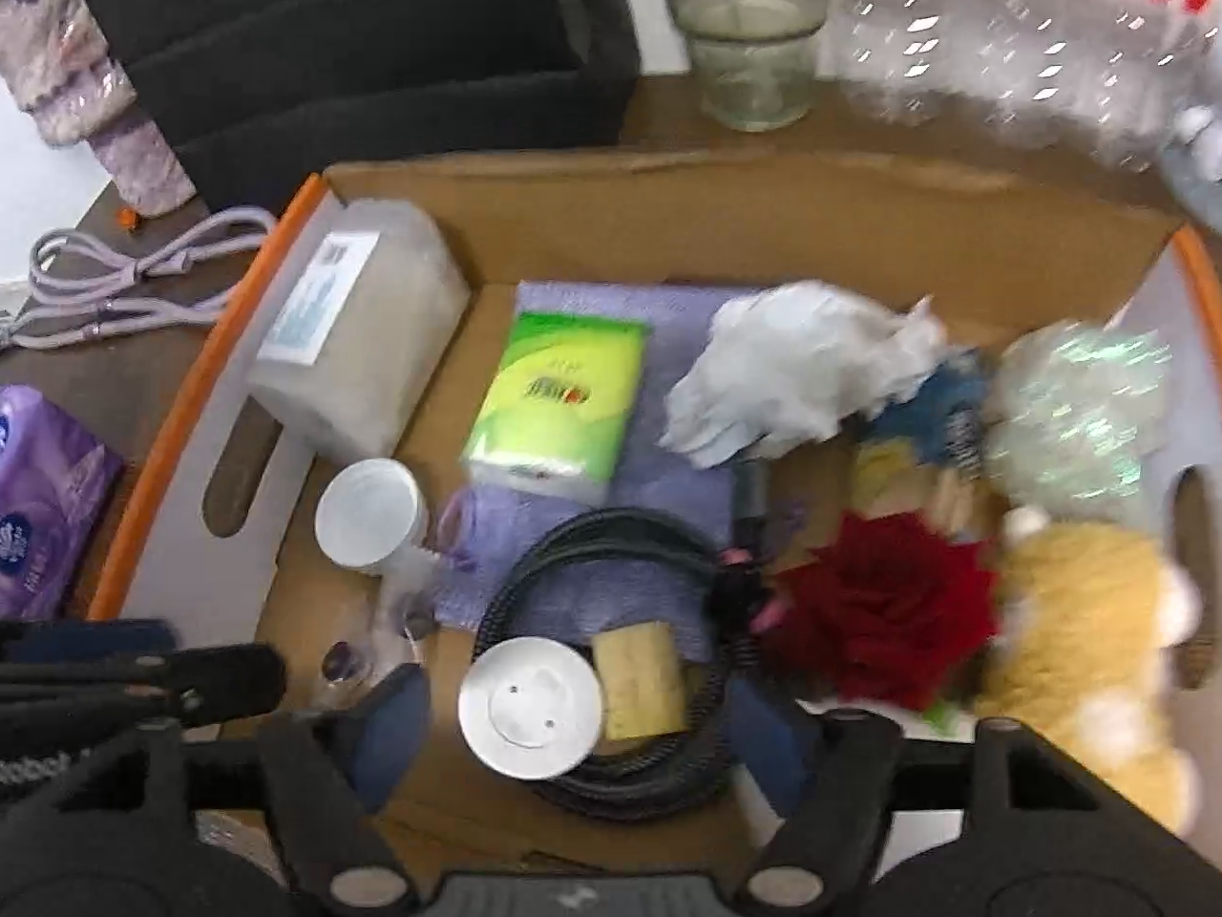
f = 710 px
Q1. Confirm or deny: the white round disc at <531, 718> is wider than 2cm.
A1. Yep.

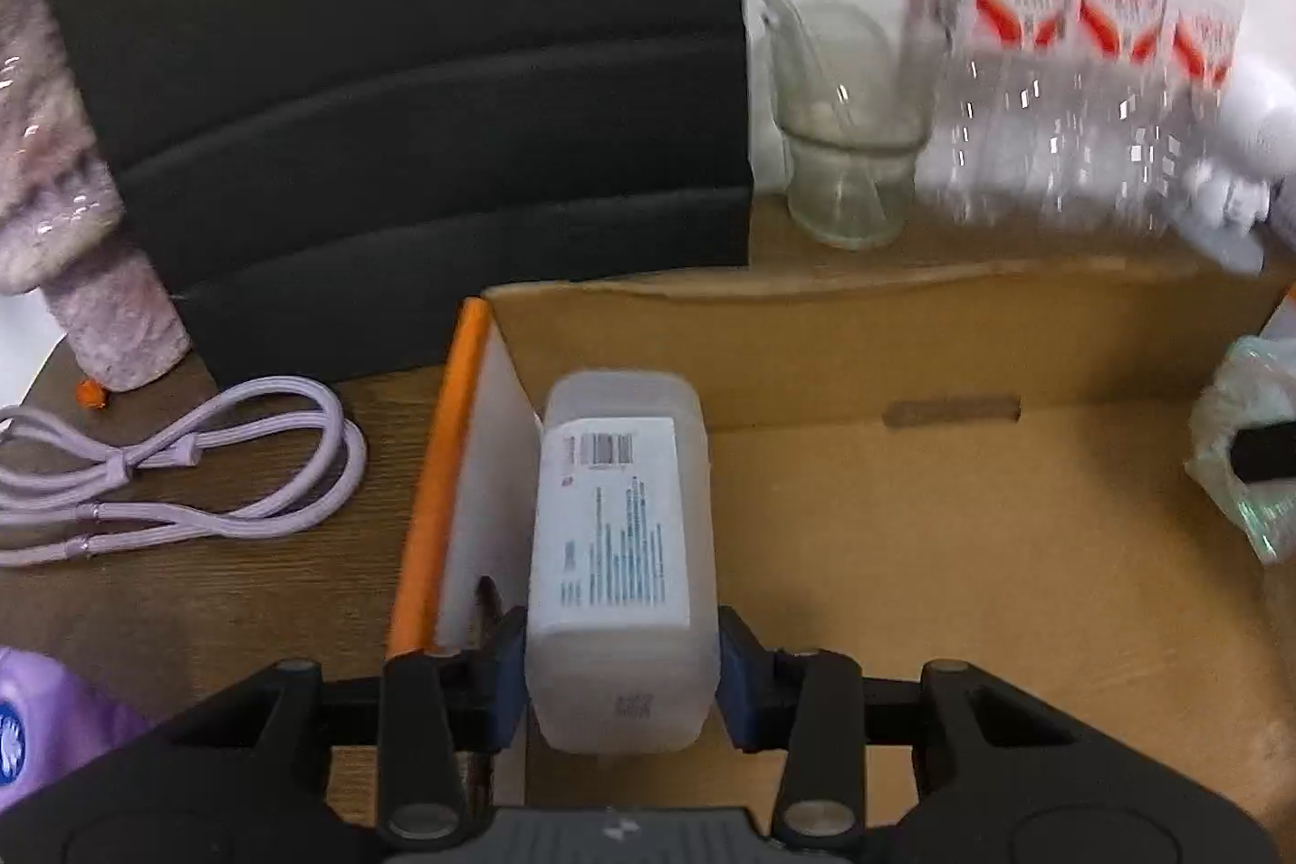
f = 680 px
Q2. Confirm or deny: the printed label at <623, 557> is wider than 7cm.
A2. Nope.

